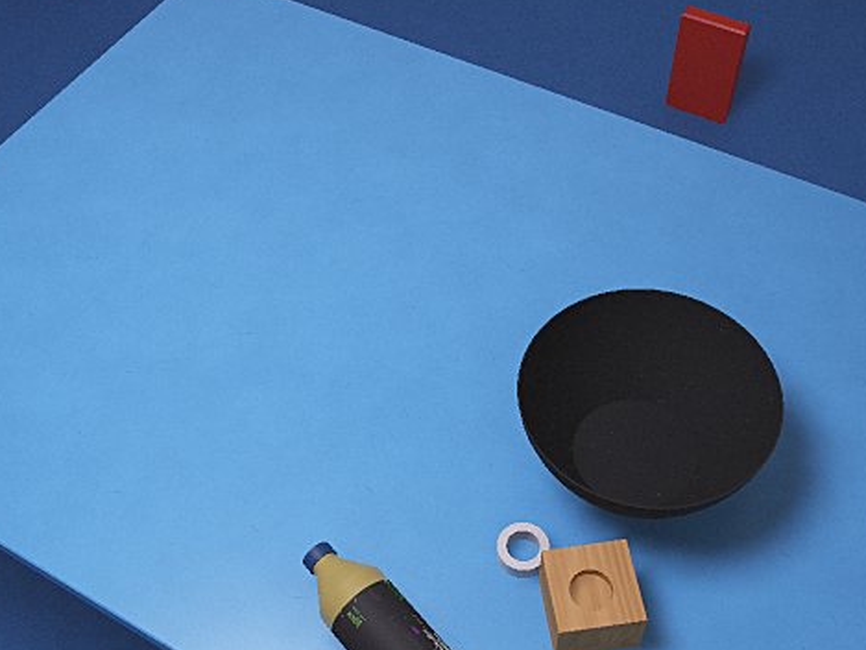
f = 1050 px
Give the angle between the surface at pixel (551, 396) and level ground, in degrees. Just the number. 59
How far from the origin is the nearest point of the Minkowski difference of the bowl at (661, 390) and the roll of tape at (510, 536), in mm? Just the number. 49
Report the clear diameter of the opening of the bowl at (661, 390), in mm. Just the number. 240
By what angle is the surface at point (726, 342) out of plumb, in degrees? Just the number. 18
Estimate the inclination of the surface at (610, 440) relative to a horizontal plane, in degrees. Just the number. 0
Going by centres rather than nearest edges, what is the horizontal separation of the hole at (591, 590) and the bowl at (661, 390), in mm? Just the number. 185
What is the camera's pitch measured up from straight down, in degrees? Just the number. 37
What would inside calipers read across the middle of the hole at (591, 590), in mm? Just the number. 39
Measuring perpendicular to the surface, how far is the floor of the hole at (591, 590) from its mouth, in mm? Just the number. 10
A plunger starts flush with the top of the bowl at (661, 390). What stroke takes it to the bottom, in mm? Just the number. 111
